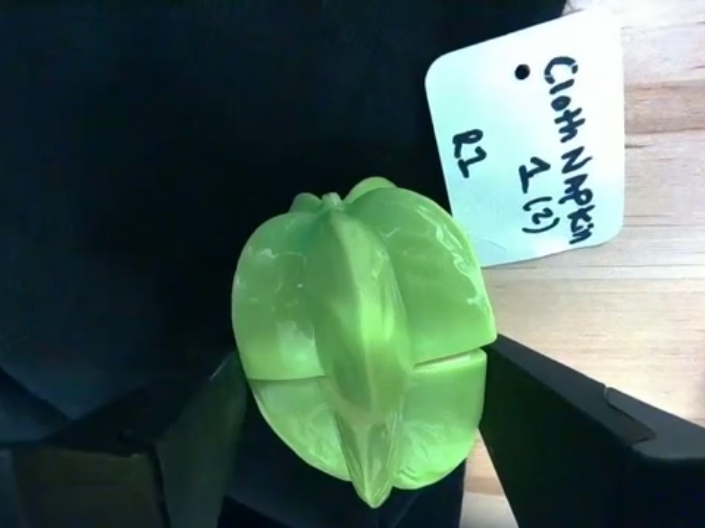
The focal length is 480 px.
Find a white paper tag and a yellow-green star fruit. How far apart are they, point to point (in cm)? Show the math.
White paper tag: at (522, 88), depth ≈ 9.3 cm
Yellow-green star fruit: at (363, 316), depth ≈ 8.3 cm
Gap across the image ≈ 5.4 cm
Depth gap = 9.3 - 8.3 = 1.0 cm
Total distance = √(gap across the image² + depth gap²) = √(5.4² + 1.0²) = 5.5 cm
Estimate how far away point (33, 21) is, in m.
0.09
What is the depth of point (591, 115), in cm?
9.5
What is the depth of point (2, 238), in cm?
11.5
